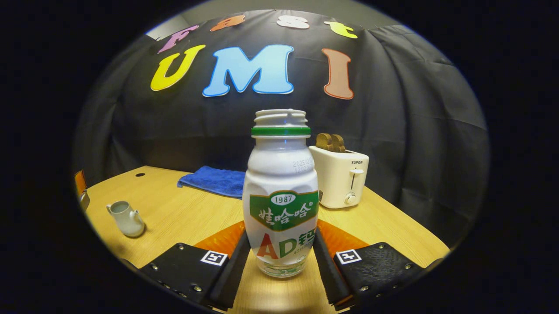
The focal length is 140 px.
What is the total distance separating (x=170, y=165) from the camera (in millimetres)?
529

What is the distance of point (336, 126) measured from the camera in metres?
0.515

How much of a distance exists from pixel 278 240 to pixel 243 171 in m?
0.490

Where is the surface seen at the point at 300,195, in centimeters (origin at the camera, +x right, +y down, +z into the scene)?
(1.1, 2.2, 7.7)

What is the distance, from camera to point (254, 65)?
42.5 cm

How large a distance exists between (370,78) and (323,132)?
425 millimetres

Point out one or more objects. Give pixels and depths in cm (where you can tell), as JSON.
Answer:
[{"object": "white toaster", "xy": [341, 176], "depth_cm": 30.1}, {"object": "white water bottle", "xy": [281, 196]}, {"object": "folded blue towel", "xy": [214, 179], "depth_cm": 43.6}, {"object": "wooden table", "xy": [183, 213], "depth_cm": 25.7}, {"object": "white teapot", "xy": [126, 219]}]

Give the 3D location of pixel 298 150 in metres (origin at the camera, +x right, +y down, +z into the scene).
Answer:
(0.011, -0.007, 0.084)

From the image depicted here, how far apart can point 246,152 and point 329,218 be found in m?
0.390

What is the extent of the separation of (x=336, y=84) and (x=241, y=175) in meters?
0.568

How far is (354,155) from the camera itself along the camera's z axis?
0.298 meters

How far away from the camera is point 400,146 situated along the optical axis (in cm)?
46.6

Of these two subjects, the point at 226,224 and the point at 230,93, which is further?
the point at 230,93

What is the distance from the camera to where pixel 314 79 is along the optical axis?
0.456m

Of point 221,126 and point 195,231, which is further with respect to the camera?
point 221,126

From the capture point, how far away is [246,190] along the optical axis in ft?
0.283

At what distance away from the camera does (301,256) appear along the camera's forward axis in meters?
0.095

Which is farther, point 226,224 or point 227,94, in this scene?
point 227,94
